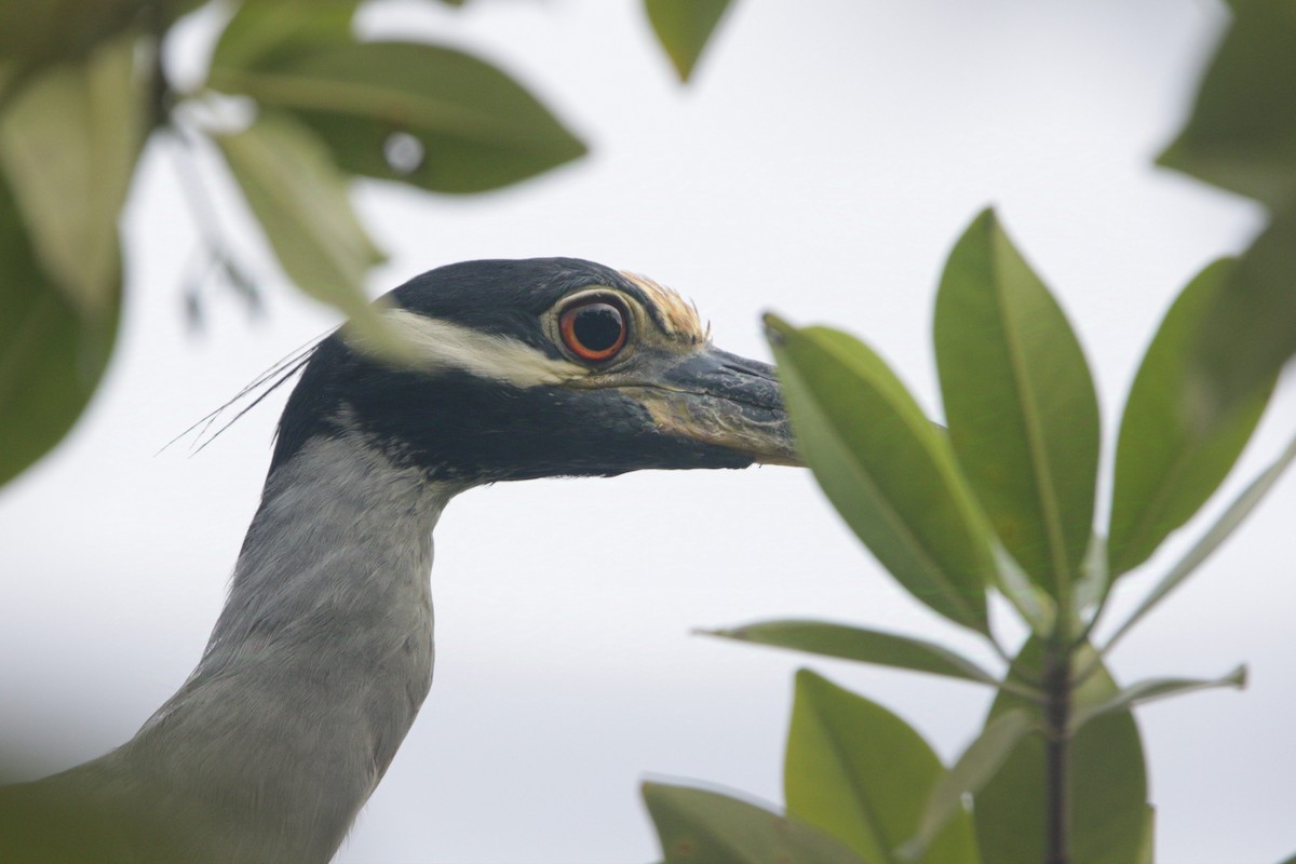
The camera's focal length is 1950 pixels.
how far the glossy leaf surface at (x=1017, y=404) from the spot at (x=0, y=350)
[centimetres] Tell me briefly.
About 23.7 centimetres, straight-line.
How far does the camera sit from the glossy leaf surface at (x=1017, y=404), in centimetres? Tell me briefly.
Depth: 47.4 centimetres.
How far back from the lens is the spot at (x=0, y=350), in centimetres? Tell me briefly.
The camera is 43.4 centimetres from the spot at (x=0, y=350).
